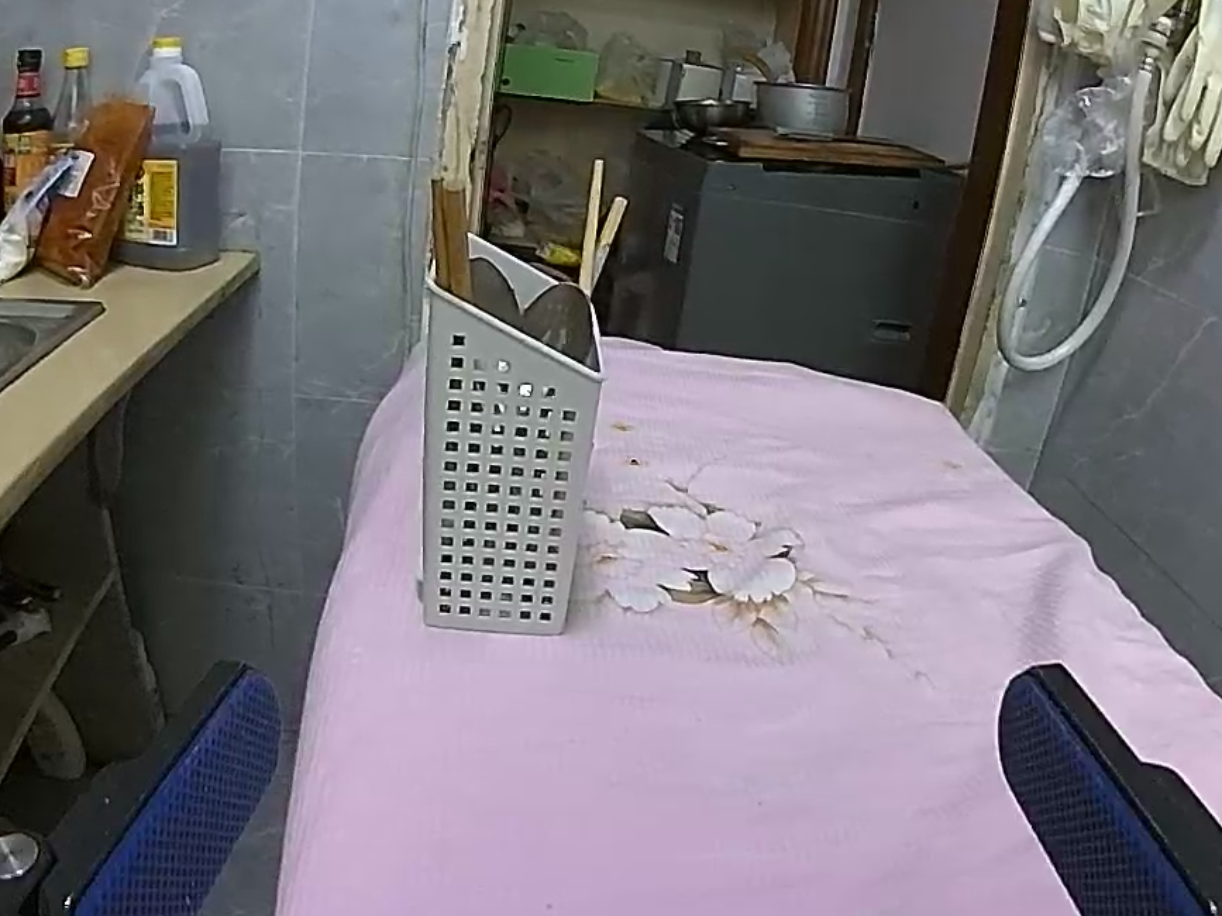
How wide should I open the fingers to get around the white perforated utensil holder located at (509, 405)? Answer in inches. Round it. Answer in JSON.
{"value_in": 3}
Need depth of the white perforated utensil holder located at (509, 405) from the camera. Answer in inches. Round it. Answer in JSON.
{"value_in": 14}
